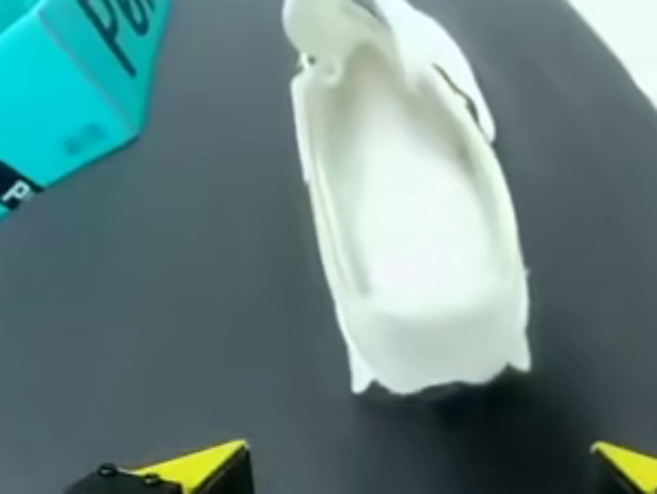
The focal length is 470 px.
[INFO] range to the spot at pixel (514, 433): 8 in
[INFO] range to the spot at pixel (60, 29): 11 in
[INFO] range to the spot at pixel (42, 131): 13 in
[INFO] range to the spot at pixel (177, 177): 14 in
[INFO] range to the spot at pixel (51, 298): 13 in
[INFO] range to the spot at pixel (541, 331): 9 in
